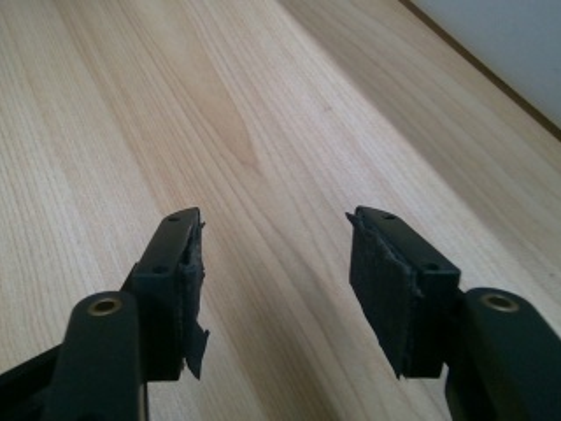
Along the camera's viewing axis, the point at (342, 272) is 12.8 centimeters out.
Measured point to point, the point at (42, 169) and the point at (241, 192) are 8.1 centimeters apart.
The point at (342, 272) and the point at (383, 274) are 4.8 centimeters apart.
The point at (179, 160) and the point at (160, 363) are 9.1 centimeters apart.
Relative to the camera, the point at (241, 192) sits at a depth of 13.9 centimeters.
